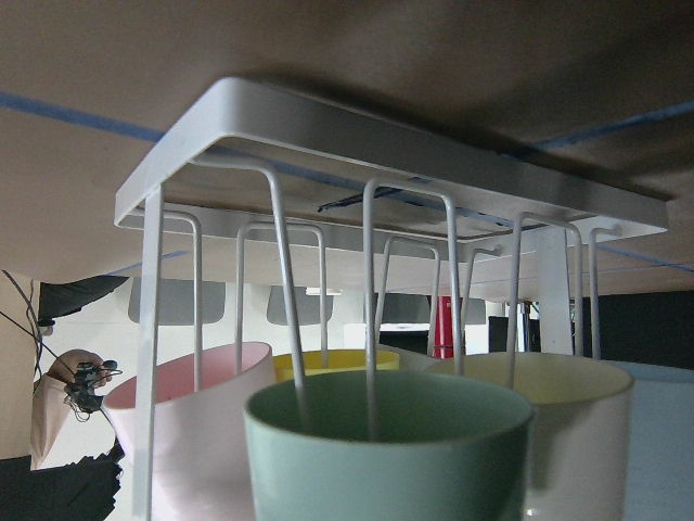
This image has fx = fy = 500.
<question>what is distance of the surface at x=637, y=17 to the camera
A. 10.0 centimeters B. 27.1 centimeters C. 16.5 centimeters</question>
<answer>A</answer>
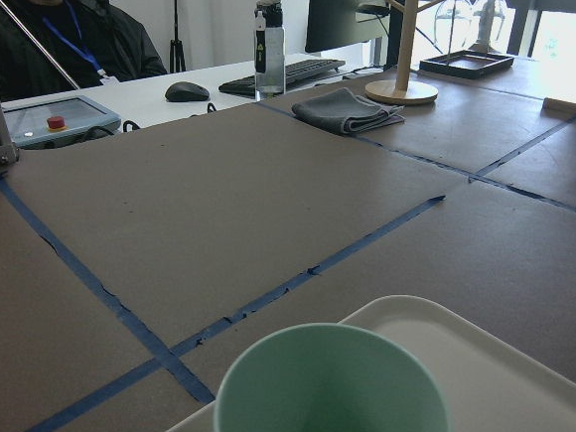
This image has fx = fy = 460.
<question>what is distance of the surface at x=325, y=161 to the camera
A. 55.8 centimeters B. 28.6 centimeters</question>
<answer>A</answer>
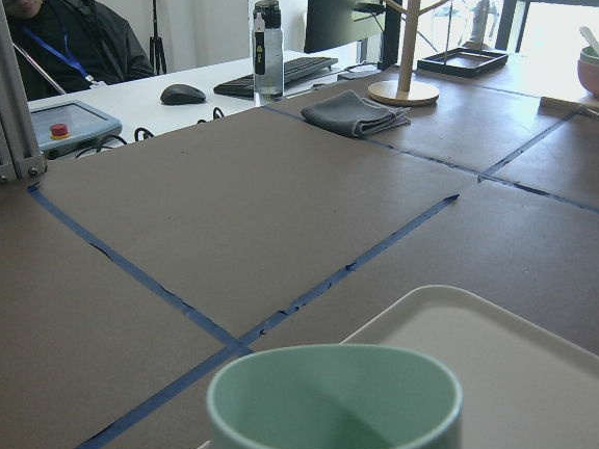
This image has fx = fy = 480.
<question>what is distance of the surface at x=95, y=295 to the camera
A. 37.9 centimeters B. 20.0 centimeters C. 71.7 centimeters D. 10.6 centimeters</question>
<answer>A</answer>
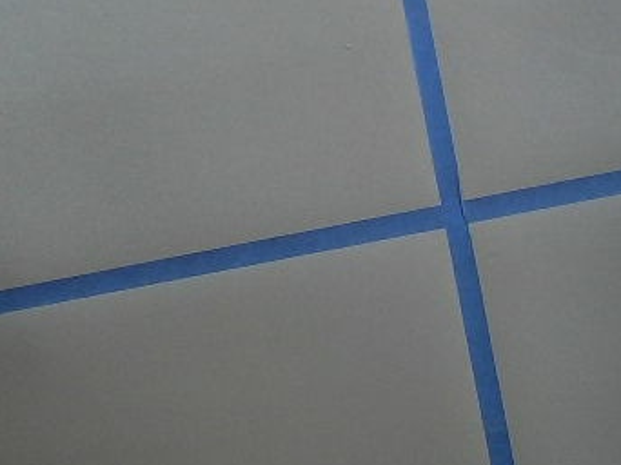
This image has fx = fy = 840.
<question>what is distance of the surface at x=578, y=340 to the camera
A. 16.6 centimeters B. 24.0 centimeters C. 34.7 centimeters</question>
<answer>C</answer>
